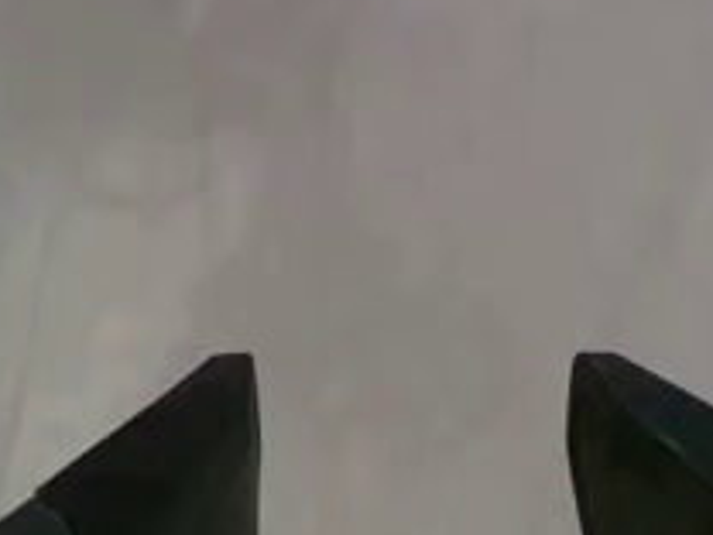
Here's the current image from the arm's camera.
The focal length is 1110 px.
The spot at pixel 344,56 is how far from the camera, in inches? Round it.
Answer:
I'd say 10 in.
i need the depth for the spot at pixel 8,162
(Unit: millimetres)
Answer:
Roughly 233 mm from the viewpoint.
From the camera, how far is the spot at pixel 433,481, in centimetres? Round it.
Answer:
Approximately 19 cm.
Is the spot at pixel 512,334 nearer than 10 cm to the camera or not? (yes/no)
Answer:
No
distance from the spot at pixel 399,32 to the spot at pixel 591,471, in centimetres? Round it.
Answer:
Just about 18 cm.
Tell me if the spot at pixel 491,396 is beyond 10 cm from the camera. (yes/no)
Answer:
Yes
